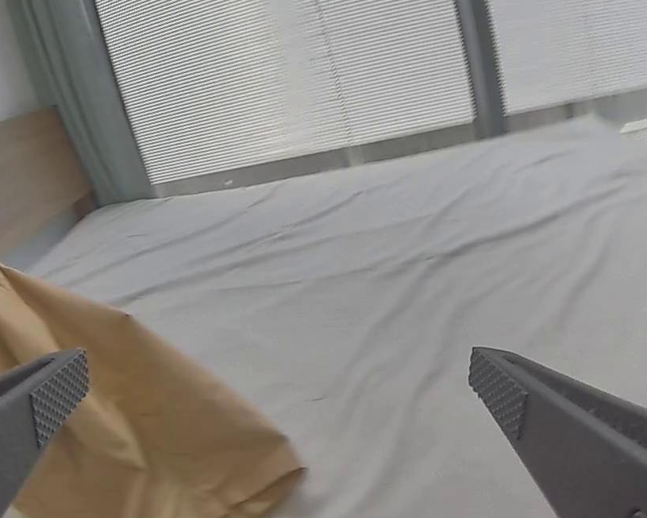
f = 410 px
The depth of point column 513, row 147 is 1.21 metres.
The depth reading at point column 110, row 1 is 1.29 metres.
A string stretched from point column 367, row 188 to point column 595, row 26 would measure 1.01 metres.
